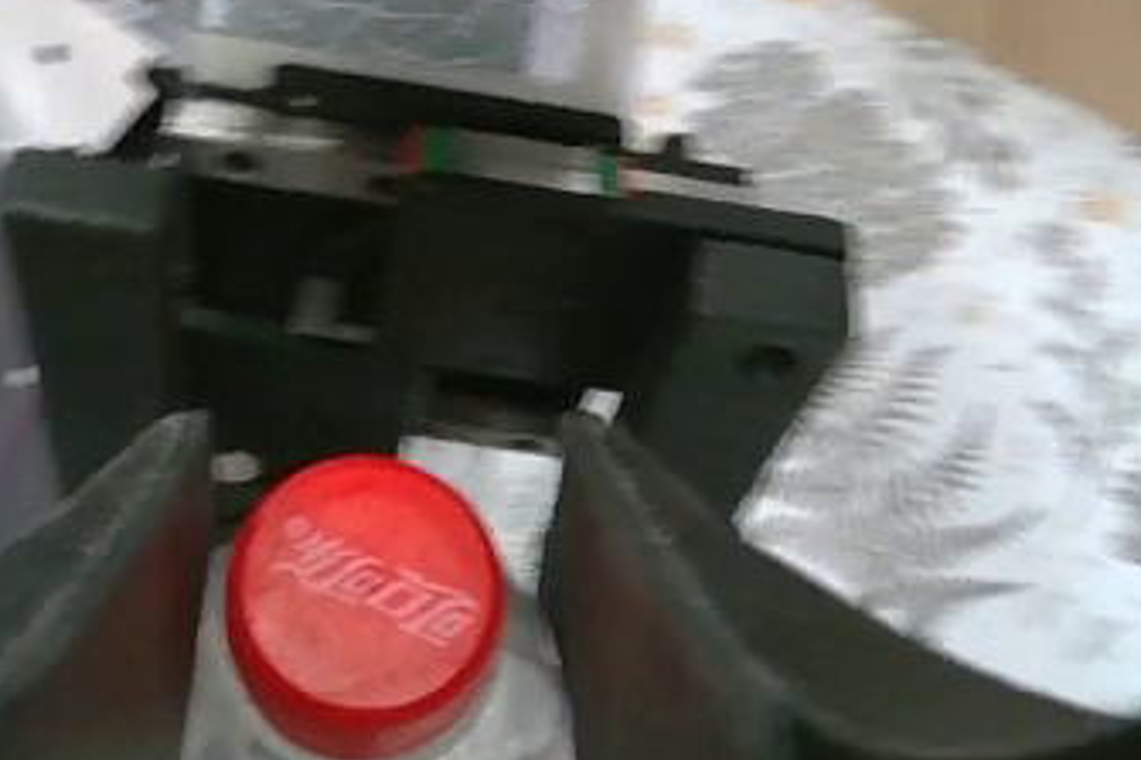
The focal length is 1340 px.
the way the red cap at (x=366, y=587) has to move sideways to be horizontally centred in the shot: right.
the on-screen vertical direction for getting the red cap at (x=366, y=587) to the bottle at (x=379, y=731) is down
